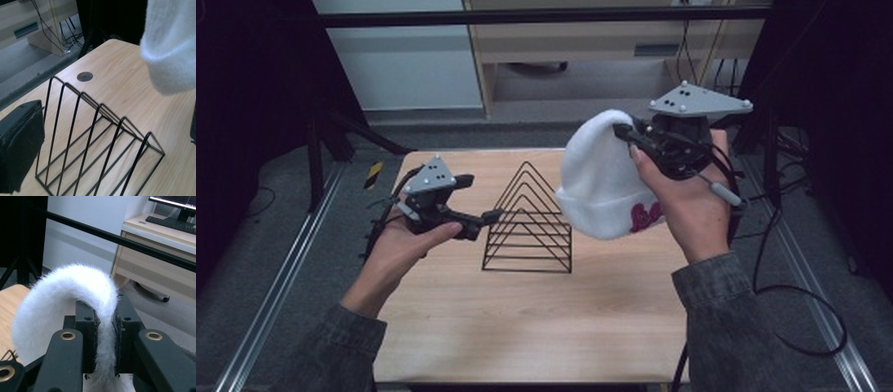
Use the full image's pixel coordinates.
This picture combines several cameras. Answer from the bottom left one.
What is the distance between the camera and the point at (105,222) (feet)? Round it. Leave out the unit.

5

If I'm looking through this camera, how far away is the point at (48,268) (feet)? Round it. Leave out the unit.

6

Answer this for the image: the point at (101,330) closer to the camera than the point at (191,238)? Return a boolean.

true

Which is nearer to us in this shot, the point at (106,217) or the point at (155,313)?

point at (106,217)

